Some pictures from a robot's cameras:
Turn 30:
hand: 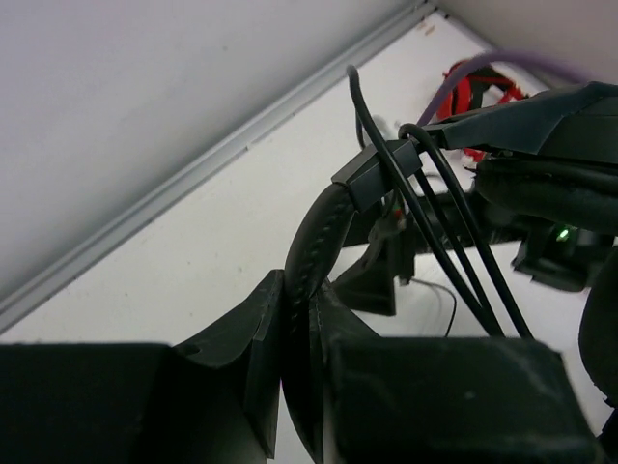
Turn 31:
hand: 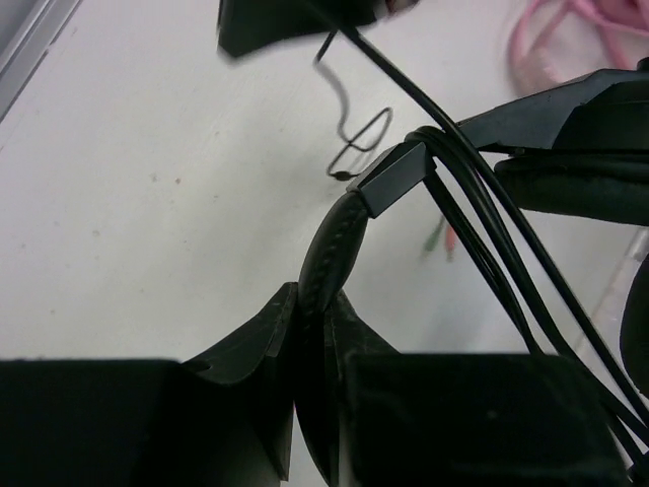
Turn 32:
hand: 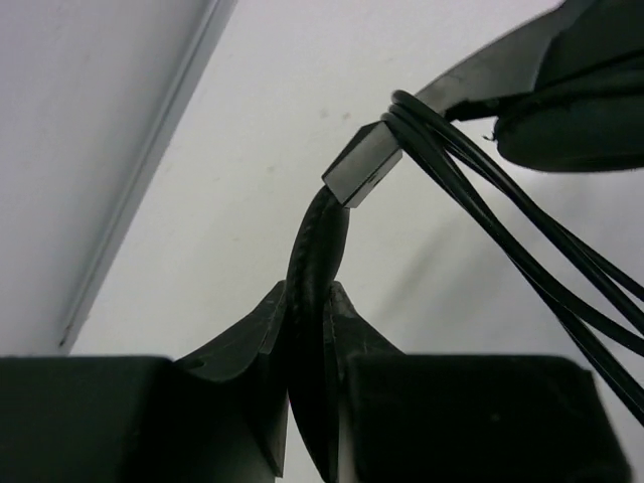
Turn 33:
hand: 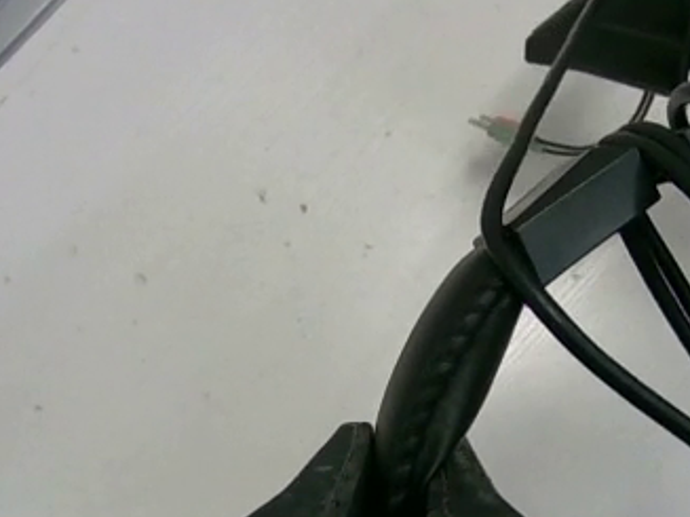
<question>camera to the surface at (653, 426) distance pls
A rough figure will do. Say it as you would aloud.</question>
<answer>forty-seven centimetres</answer>
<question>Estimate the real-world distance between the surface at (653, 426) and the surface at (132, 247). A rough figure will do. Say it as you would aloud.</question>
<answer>thirty-three centimetres</answer>
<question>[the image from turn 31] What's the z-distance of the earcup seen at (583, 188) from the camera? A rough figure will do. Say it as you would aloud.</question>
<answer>thirteen centimetres</answer>
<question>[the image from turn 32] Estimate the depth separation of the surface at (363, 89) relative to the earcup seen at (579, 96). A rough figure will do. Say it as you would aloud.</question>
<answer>thirty-two centimetres</answer>
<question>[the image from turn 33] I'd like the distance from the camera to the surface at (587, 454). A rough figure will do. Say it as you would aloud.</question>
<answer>forty-seven centimetres</answer>
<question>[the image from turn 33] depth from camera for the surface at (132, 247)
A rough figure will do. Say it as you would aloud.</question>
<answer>fifty-two centimetres</answer>
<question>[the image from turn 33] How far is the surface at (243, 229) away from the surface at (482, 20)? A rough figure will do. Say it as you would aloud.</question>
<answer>twenty centimetres</answer>
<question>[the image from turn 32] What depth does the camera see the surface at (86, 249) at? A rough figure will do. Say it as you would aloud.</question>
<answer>sixty-three centimetres</answer>
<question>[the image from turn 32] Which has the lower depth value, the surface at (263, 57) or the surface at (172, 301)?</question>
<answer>the surface at (263, 57)</answer>
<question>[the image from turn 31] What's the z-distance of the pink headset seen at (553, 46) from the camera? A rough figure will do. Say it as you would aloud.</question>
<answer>forty-six centimetres</answer>
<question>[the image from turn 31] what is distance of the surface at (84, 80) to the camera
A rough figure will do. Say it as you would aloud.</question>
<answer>forty-five centimetres</answer>
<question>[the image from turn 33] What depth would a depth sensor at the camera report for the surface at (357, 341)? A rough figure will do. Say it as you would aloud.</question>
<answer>fifty centimetres</answer>
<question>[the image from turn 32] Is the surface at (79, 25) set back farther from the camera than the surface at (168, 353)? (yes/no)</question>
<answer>no</answer>
